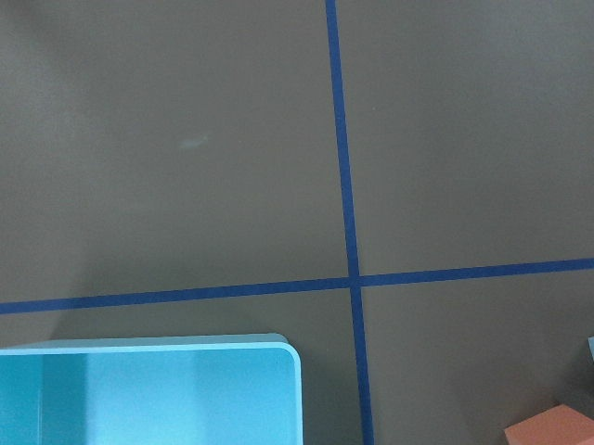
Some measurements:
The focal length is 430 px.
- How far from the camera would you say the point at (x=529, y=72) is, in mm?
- 425 millimetres
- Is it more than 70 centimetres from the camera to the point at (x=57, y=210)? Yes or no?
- No
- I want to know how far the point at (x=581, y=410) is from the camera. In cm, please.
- 39.8 centimetres
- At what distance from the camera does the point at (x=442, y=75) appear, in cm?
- 42.4 centimetres
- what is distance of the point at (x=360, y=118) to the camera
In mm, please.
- 419 millimetres
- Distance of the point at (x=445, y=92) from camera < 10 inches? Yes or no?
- No
